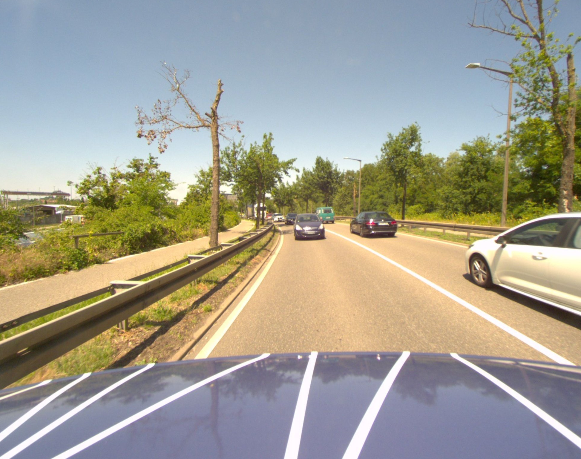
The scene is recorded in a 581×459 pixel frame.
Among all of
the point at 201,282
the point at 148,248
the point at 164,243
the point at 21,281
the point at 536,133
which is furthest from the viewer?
the point at 164,243

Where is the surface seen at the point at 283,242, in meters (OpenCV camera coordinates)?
(-0.28, 0.72, 14.98)

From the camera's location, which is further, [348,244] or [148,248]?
[348,244]

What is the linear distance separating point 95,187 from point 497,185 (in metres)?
34.9

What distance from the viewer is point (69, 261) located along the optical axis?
22.9 feet

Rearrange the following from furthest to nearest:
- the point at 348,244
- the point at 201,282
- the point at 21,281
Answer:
1. the point at 348,244
2. the point at 21,281
3. the point at 201,282

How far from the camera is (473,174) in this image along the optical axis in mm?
28395

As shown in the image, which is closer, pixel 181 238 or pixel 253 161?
pixel 181 238

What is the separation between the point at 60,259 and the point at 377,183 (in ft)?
171

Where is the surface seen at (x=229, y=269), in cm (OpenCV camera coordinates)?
(-153, 102, 734)

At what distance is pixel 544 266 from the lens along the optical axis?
3.40 meters

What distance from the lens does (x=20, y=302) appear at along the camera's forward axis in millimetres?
5239

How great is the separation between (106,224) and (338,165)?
35997mm

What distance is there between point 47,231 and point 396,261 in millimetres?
11924

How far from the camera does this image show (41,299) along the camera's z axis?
5402 mm

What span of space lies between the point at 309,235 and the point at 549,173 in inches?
776

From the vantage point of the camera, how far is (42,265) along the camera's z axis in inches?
258

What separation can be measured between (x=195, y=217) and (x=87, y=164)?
6317 mm

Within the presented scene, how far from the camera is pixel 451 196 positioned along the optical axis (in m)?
30.3

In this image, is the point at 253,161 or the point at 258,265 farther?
the point at 253,161

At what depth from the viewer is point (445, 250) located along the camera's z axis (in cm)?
1012

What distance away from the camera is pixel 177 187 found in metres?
15.3

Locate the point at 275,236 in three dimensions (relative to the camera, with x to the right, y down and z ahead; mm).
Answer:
(-859, 404, 17786)
